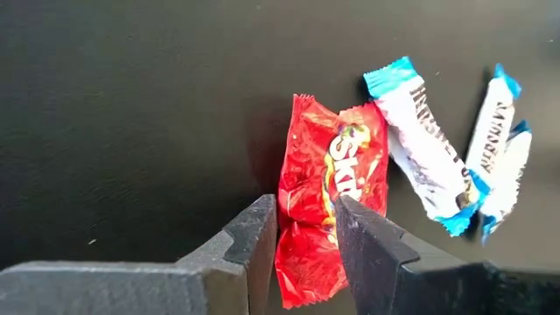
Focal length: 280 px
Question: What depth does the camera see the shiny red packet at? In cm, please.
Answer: about 10.4 centimetres

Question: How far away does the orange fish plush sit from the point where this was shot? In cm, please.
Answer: I don't see an orange fish plush.

